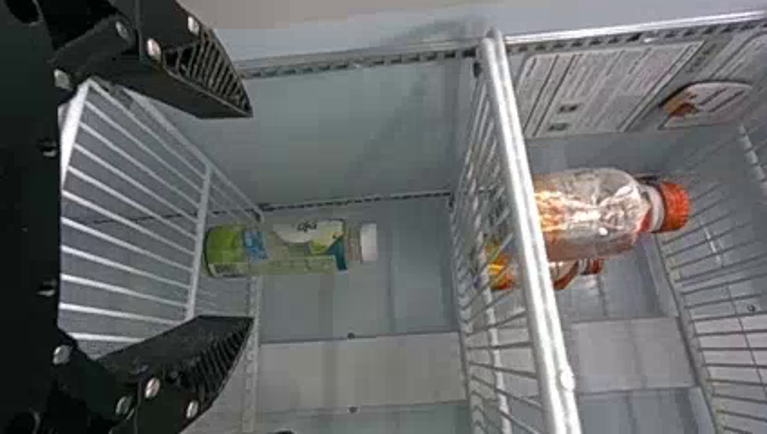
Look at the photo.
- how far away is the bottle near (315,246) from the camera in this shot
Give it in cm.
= 38.9
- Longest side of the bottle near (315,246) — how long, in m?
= 0.170
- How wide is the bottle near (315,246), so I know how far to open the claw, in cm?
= 5.0
